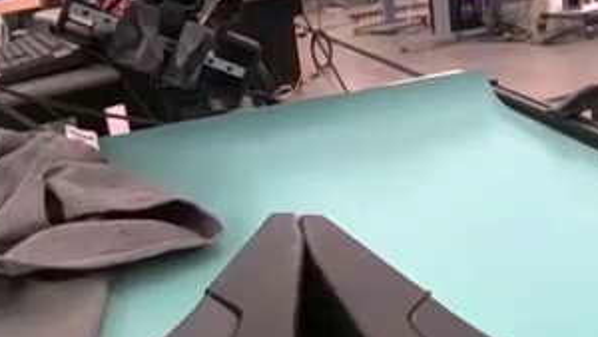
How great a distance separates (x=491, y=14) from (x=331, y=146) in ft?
11.977

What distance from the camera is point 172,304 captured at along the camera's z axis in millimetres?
461

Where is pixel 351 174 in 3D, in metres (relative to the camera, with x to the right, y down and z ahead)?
(0.049, 0.005, 0.641)

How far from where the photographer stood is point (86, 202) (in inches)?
23.71

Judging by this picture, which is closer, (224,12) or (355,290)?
(355,290)

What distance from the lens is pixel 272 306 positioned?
0.072m

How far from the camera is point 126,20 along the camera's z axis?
55.5cm

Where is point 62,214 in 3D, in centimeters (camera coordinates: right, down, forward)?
(-23.2, 4.5, 61.5)

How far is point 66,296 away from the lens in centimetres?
47.1

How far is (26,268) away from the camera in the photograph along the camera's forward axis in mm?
497

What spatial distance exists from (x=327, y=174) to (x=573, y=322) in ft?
1.001

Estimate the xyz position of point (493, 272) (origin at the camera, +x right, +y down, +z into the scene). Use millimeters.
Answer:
(124, 67, 439)

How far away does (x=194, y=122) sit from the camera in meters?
0.881

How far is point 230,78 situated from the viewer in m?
0.624

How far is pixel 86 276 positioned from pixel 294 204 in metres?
0.192

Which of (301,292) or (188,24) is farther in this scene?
(188,24)

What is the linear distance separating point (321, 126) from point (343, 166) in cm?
14.2

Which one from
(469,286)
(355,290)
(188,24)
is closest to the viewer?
(355,290)

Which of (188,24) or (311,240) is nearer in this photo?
(311,240)

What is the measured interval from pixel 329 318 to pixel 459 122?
695mm

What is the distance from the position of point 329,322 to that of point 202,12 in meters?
0.549

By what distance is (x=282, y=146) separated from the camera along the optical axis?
0.745 m

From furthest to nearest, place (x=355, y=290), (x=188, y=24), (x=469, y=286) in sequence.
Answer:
(x=188, y=24), (x=469, y=286), (x=355, y=290)
